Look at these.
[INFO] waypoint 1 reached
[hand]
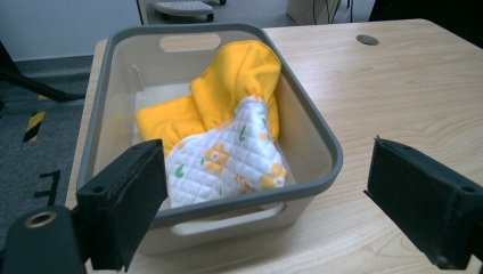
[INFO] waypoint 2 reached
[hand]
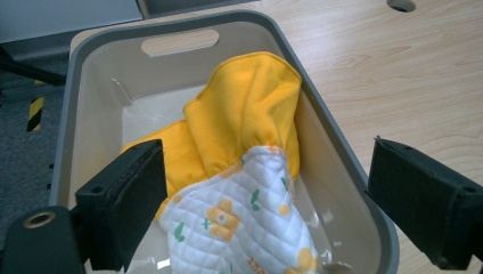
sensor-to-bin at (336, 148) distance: 0.181 m.
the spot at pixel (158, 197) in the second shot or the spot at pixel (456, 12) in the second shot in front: The spot at pixel (158, 197) in the second shot.
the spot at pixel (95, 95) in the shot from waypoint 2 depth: 0.236 m.
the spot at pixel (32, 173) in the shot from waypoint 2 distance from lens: 0.907 m.
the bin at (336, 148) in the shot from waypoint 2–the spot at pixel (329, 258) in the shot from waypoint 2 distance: 0.098 m.
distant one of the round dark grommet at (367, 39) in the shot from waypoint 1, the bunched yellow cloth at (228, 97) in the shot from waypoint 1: The round dark grommet.
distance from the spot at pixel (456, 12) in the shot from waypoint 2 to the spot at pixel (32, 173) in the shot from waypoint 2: 1.285 m.
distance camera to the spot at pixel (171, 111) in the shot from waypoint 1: 0.288 m.
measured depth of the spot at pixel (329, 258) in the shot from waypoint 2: 0.209 m.
